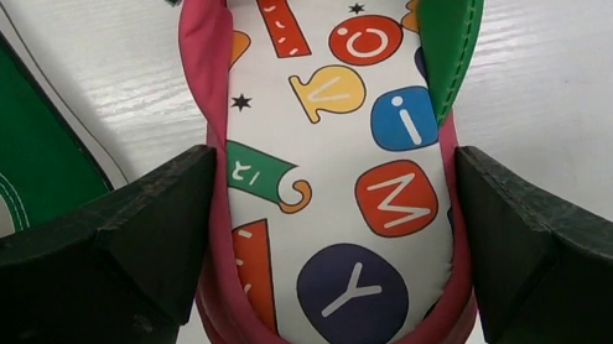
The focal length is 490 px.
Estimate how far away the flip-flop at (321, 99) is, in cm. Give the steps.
True size ≈ 7.1 cm
Edges: (196, 99), (453, 99)
Size in pixels = 453 - 196 = 257 px
Depth = focal length × true size / size in pixels = 490 × 7.1 / 257 = 13.5 cm
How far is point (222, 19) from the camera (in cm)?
14.3
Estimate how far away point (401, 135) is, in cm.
13.5
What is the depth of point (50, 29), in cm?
25.8
